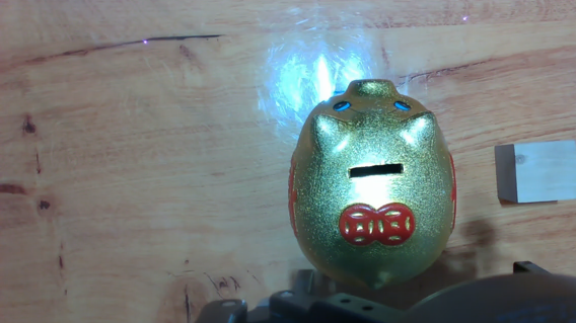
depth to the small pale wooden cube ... 37.6cm.
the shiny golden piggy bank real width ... 12.0cm.
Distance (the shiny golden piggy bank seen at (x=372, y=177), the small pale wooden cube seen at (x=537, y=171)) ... 15.7cm.
